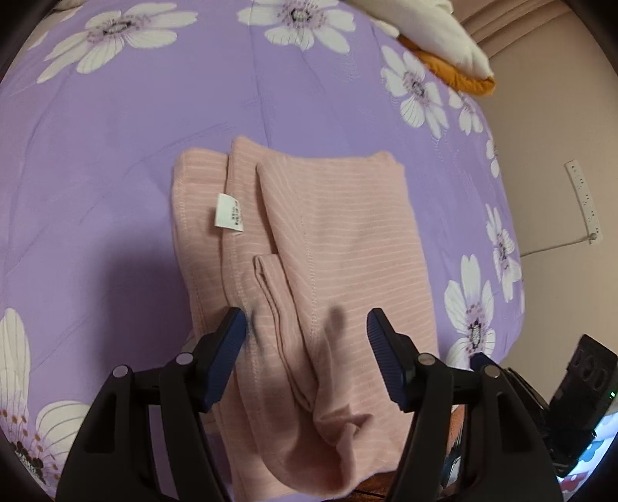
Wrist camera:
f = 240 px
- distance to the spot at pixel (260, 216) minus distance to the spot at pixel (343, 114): -122 mm
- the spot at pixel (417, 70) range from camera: 406 mm
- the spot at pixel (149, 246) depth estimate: 124 mm
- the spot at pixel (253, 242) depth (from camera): 129 mm
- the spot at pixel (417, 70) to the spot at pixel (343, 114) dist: 379 mm
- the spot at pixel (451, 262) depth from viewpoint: 296 mm
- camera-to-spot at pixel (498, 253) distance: 446 mm
